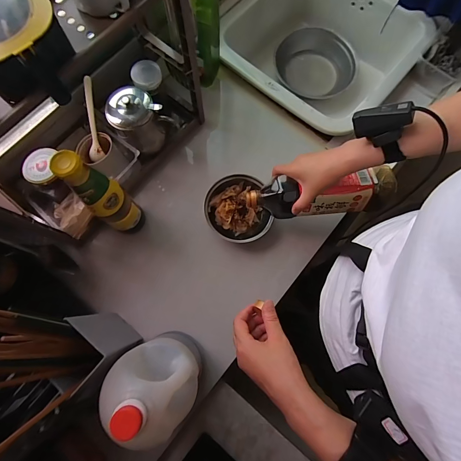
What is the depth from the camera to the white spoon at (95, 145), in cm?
56.3
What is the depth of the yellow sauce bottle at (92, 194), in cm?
49.7
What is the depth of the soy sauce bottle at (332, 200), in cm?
53.5
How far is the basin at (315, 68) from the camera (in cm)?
85.2
